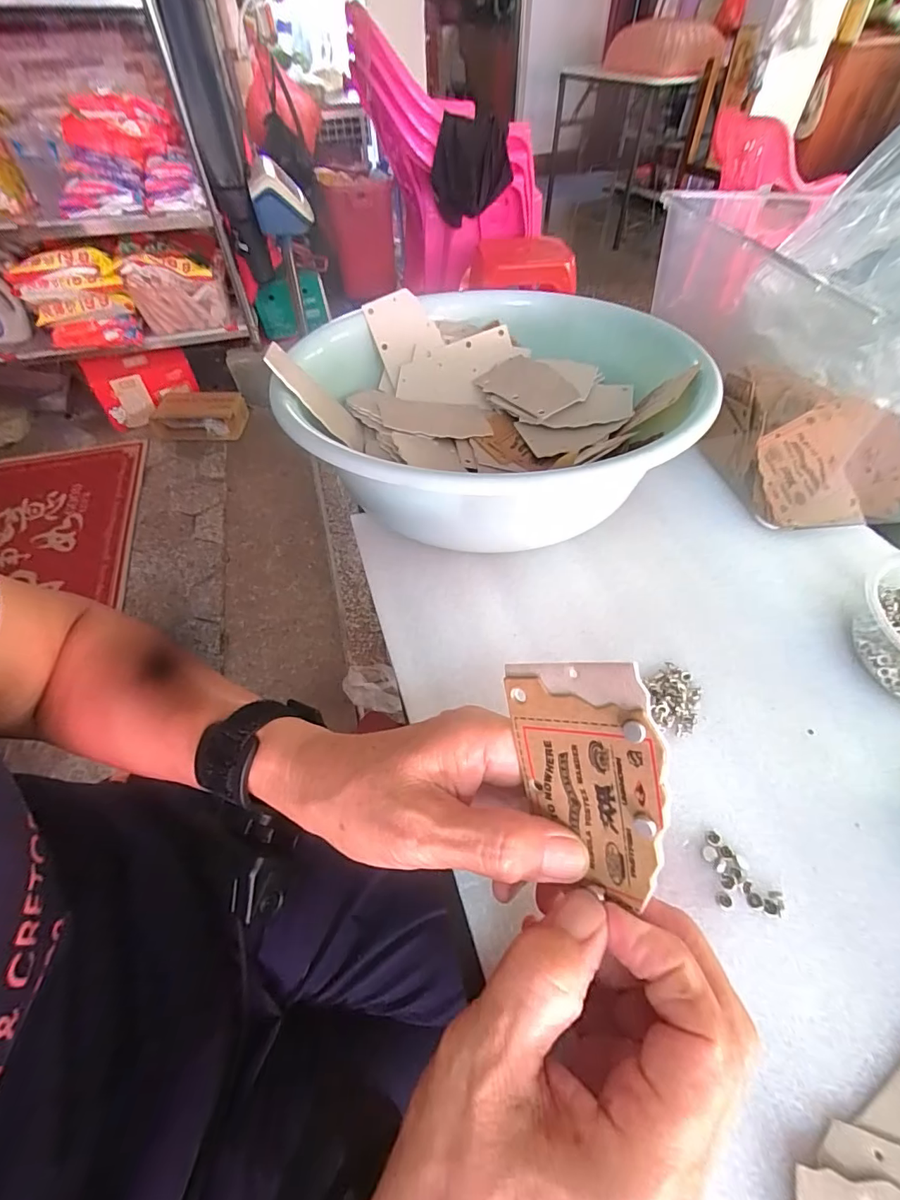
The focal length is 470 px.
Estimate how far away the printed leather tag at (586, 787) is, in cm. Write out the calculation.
Opposite edges: (587, 662), (636, 914)
Real span: about 9.0 cm
Span in pixels = sqrt((636 - 587)^2 + (914 - 662)^2) = 257 px
Depth = focal length * real span / span in pixels = 470 * 9.0 / 257 = 16.5 cm
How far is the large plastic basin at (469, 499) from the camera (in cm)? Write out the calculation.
Opposite edges: (268, 399), (723, 399)
Real span: about 35.5 cm
Span in pixels = 723 - 268 = 455 px
Depth = focal length * real span / span in pixels = 470 * 35.5 / 455 = 36.7 cm
